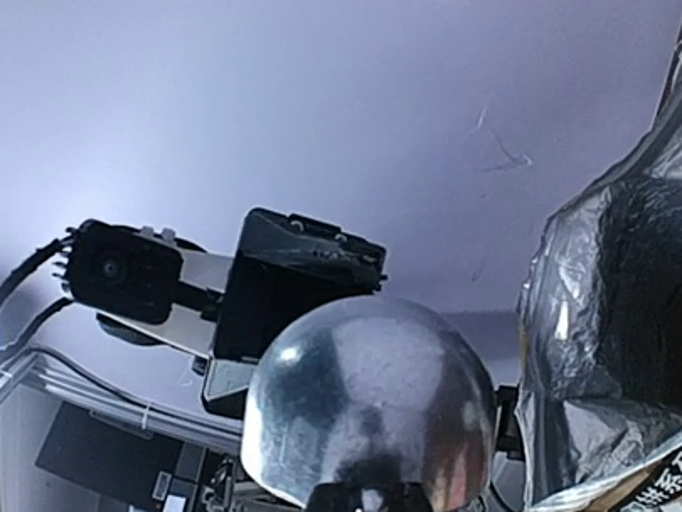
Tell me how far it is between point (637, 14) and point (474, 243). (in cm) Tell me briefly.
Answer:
The Euclidean distance from point (637, 14) to point (474, 243) measures 39.4 cm.
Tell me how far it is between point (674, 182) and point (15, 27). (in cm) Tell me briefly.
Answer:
The Euclidean distance from point (674, 182) to point (15, 27) measures 77.4 cm.
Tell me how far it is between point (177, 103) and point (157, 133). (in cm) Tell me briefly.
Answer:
The Euclidean distance from point (177, 103) to point (157, 133) measures 4.7 cm.
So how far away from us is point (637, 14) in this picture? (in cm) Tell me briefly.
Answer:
Relative to the camera, point (637, 14) sits at a depth of 65.8 cm.
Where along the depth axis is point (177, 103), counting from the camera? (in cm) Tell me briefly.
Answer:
The estimated depth of point (177, 103) from the camera is 68.3 cm.
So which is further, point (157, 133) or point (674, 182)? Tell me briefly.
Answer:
Given point (157, 133) and point (674, 182), the farther one from the lens is point (157, 133).
